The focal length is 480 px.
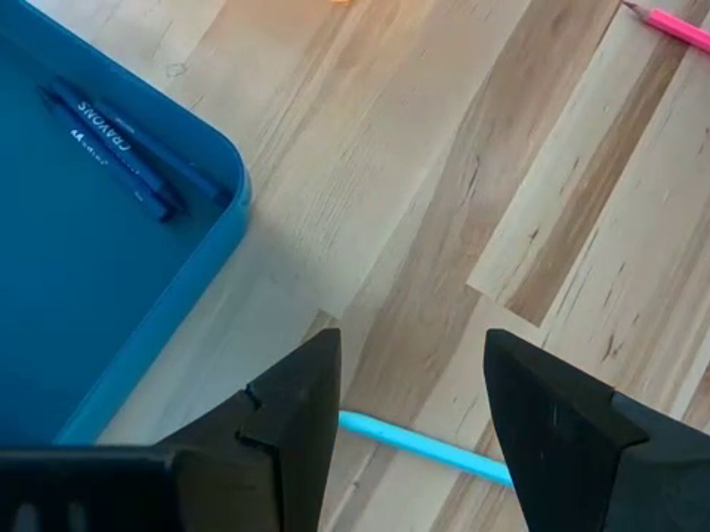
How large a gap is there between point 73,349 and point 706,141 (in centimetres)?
34.5

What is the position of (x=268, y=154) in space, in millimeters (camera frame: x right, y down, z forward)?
(-43, -56, 244)

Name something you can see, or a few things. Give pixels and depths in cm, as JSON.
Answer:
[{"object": "light-blue stick", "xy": [422, 445], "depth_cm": 23.0}]

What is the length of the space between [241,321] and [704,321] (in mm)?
241

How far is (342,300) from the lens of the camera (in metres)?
0.239

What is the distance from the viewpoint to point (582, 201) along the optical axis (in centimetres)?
24.7

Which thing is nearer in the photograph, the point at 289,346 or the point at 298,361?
the point at 298,361

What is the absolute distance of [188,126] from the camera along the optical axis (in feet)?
0.612

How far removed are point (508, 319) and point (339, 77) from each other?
0.499 feet

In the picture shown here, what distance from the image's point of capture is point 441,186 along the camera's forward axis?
9.67 inches

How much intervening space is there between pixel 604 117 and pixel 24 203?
29.9 cm

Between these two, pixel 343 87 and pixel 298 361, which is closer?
pixel 298 361

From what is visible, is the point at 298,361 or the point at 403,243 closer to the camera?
the point at 298,361

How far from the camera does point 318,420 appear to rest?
78 millimetres

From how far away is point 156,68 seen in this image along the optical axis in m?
0.247

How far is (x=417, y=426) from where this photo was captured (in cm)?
23.5

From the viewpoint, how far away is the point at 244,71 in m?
0.248

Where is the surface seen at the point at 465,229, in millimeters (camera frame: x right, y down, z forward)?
(57, -19, 244)
